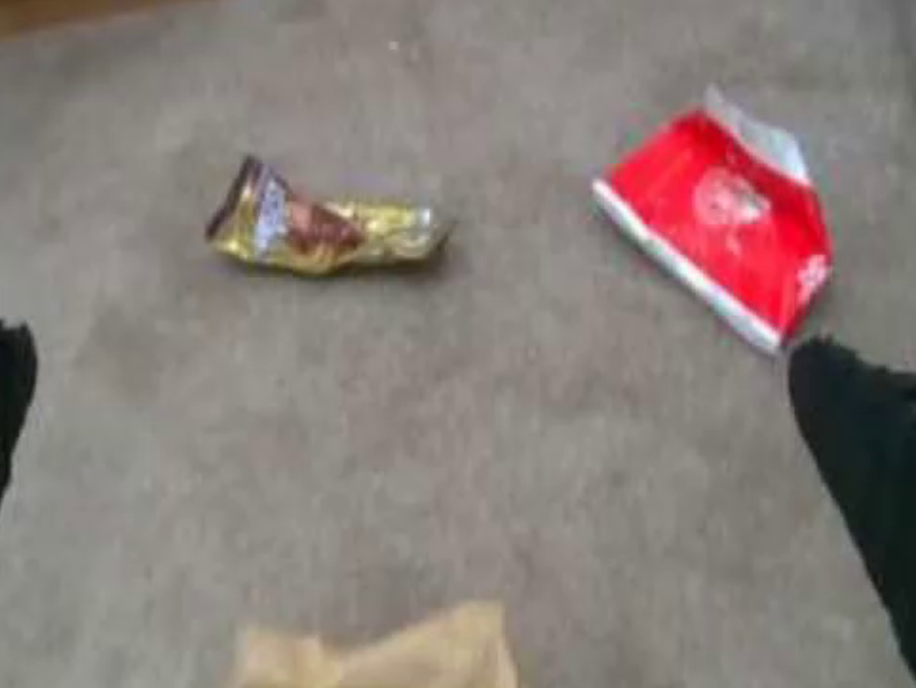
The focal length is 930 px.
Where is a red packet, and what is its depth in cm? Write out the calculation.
Position in the image: (715, 196)
Opposite edges: (652, 137), (824, 284)
Size in pixels = sqrt((824 - 652)**2 + (284 - 137)**2) = 226 px
Real size ~ 14.8 cm
Distance from the camera = focal length * real size / size in pixels = 930 * 14.8 / 226 = 60.9 cm
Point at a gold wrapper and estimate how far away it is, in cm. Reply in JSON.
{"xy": [265, 225], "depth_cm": 75.6}
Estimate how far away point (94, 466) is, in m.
0.66
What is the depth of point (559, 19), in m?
0.87
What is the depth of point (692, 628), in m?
0.46
